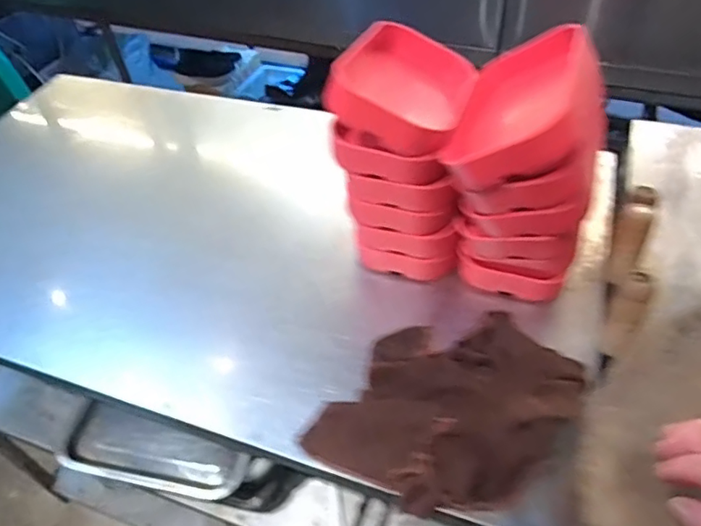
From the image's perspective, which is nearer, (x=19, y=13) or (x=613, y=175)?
(x=613, y=175)

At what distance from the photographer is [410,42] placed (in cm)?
61.5

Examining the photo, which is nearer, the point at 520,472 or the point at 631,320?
the point at 520,472

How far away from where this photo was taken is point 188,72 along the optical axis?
1.95 m

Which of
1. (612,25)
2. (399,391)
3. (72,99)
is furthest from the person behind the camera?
(612,25)

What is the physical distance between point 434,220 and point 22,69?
226.3 cm

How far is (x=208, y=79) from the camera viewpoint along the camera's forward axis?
199.3 cm

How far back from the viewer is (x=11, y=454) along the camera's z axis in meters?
1.12

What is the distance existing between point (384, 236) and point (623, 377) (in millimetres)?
282

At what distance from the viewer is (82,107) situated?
3.224ft

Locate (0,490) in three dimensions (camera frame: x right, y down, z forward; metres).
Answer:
(-0.810, 0.526, 1.273)

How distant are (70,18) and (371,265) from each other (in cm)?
212.9

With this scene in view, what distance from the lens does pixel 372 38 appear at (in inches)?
22.98

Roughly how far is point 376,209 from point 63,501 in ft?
3.59

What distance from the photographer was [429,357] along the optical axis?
557 mm

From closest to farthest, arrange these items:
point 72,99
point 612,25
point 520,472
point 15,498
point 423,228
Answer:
1. point 520,472
2. point 423,228
3. point 72,99
4. point 15,498
5. point 612,25

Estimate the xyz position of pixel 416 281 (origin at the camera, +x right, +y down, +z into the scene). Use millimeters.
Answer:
(77, 21, 645)

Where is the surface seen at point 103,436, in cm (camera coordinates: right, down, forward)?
(-34.2, 24.0, 76.5)

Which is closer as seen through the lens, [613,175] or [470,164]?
[470,164]

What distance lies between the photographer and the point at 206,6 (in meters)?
2.03

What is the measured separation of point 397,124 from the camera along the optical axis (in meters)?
0.50

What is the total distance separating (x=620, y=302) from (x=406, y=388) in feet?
0.74

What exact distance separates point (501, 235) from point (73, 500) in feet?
3.79
